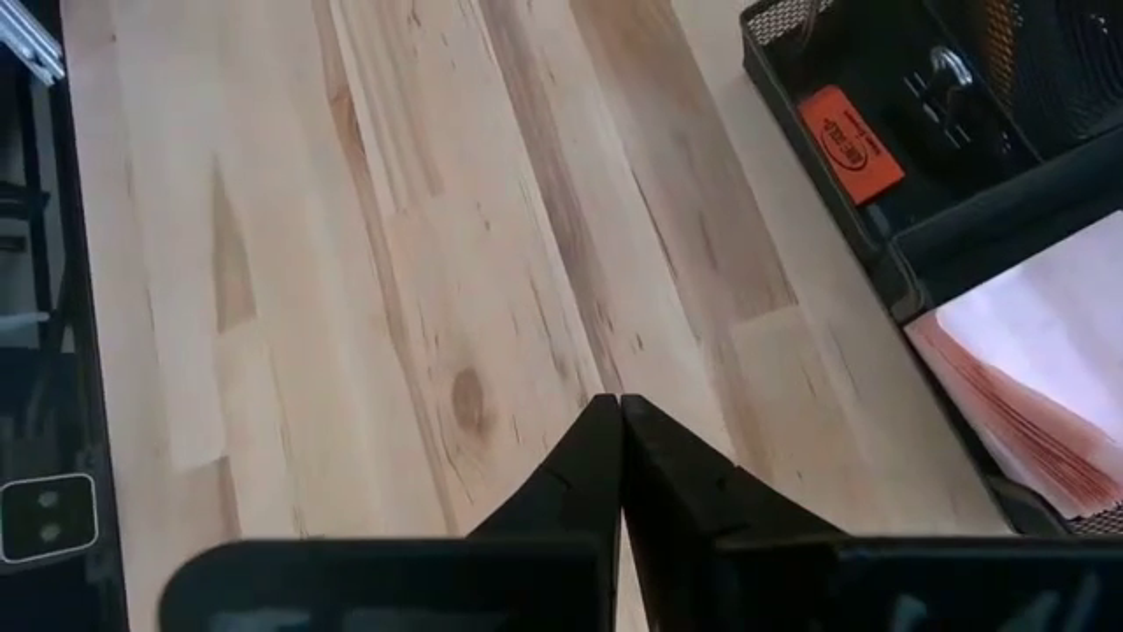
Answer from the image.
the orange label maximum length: 47 mm
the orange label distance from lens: 216 mm
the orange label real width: 18 mm
